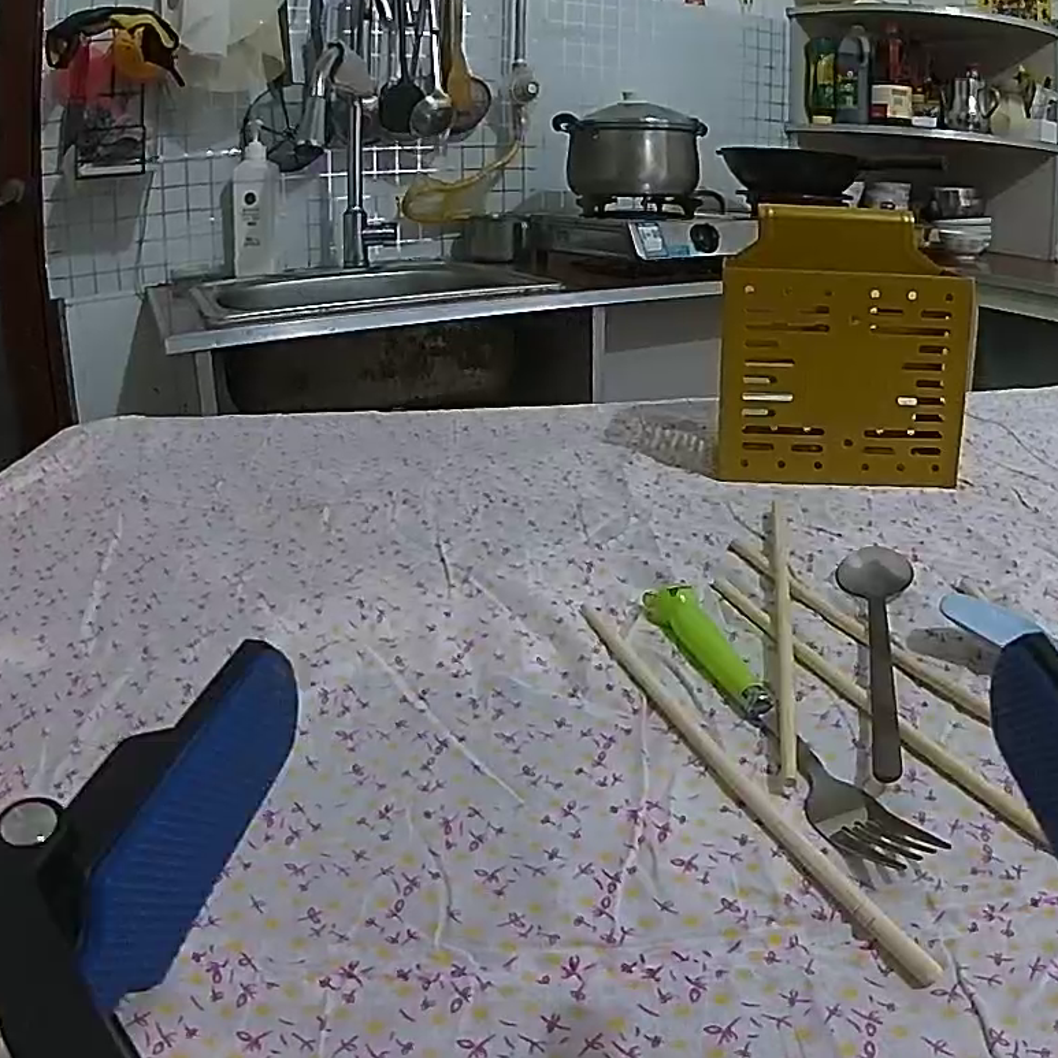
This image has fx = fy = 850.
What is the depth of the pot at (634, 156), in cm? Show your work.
True size ≈ 24.2 cm
Edge pixels: (567, 157), (700, 155)
Size in the image = √((700 - 567)² + (157 - 155)²) = 133 px
Depth = focal length × true size / size in the image = 850 × 24.2 / 133 = 154.7 cm
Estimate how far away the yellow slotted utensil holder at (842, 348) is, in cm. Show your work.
True size ≈ 15.5 cm
Edge pixels: (720, 339), (974, 353)
Size in the image = √((974 - 720)² + (353 - 339)²) = 254 px
Depth = focal length × true size / size in the image = 850 × 15.5 / 254 = 51.9 cm
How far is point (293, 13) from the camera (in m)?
1.355
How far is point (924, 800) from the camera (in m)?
0.234
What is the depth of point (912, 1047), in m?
0.146
